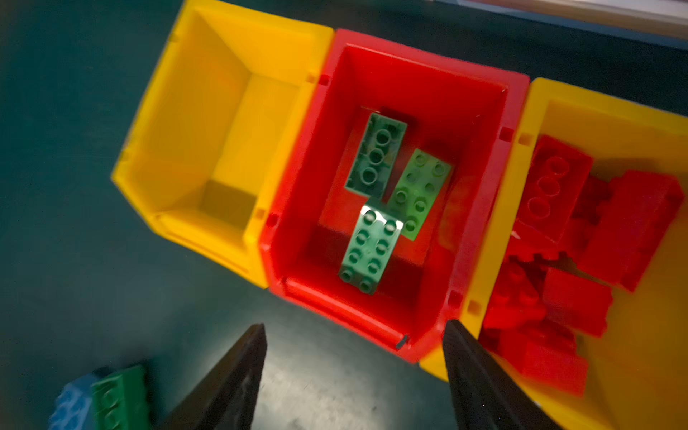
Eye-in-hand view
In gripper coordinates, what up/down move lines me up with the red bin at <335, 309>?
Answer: Down by 53 mm.
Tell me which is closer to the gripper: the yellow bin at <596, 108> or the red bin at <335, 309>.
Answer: The red bin.
